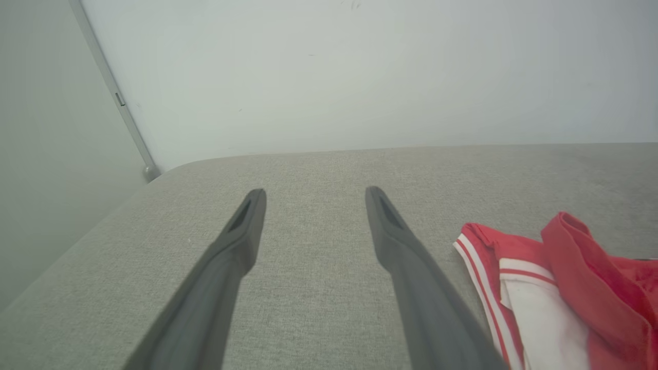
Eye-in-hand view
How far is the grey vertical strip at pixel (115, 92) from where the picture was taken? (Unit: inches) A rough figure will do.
27 inches

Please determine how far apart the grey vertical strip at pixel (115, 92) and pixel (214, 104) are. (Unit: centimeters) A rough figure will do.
28 centimeters

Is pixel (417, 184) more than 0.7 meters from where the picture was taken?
no

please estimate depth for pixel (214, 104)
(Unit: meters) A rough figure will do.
0.69 meters

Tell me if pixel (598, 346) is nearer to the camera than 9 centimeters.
no

